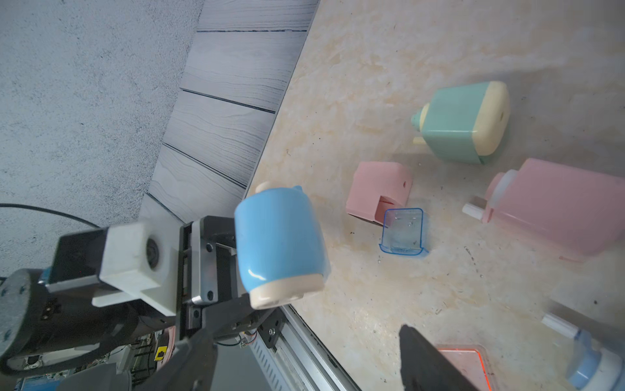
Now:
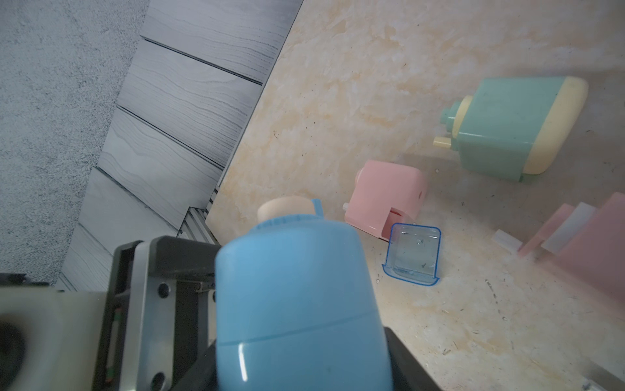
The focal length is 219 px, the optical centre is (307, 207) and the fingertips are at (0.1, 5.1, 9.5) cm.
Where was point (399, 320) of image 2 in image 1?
[398, 291]
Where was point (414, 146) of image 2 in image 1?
[400, 147]
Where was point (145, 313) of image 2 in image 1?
[201, 257]
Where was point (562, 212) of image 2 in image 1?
[497, 178]
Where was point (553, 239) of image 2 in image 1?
[493, 198]
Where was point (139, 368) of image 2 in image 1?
[200, 285]
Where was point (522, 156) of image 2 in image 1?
[470, 142]
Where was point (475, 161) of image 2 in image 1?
[441, 151]
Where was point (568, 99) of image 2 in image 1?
[492, 97]
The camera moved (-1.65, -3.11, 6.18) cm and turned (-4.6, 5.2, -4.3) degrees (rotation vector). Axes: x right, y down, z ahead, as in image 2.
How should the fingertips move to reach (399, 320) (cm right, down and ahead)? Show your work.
In image 1: (398, 291)
Lens distortion: small
Corrected for the turn = (398, 291) rotated by (4.6, -5.2, 4.3) degrees = (368, 275)
Disparity in y = 275 − 320 = -45 px
Pixels from centre = 275 − 207 = 68 px
Depth = (focal length × move down − pixels from centre × move ahead) ÷ disparity = (219 × (-3.11) − 68 × 6.18) ÷ (-45) = (-681.09 − 420.24) ÷ (-45) = -1101.33 ÷ (-45) = 24.5 cm
Right of the camera ≈ 10.2 cm
Down from the camera ≈ 11.7 cm
From the fingertips = (right, down, depth) − fingertips = (10.2, 11.7, 24.5) − (0.1, 5.1, 9.5) = (10.1, 6.6, 15.0) cm
Would closing now pinch that exact spot? no
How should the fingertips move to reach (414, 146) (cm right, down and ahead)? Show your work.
In image 1: (400, 147)
Lens distortion: small
Corrected for the turn = (400, 147) rotated by (4.6, -5.2, 4.3) degrees = (384, 137)
Disparity in x = 384 − 414 = -30 px
Pixels from centre = 384 − 307 = 77 px
Depth = (focal length × move right − pixels from centre × move ahead) ÷ disparity = (219 × (-1.65) − 77 × 6.18) ÷ (-30) = (-361.35 − 475.86) ÷ (-30) = -837.21 ÷ (-30) = 27.9 cm
Right of the camera ≈ 13.6 cm
Down from the camera ≈ -7.3 cm
From the fingertips = (right, down, depth) − fingertips = (13.6, -7.3, 27.9) − (0.1, 5.1, 9.5) = (13.5, -12.4, 18.4) cm
Would closing now pinch that exact spot? no
